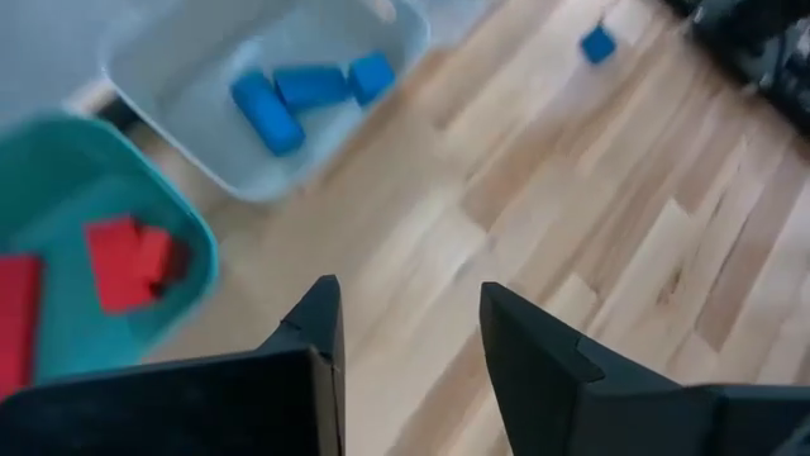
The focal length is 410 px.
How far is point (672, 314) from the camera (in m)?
0.403
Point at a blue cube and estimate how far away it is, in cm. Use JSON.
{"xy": [372, 76], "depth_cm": 33.7}
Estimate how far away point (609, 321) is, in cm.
38.6
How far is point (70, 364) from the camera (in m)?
0.280
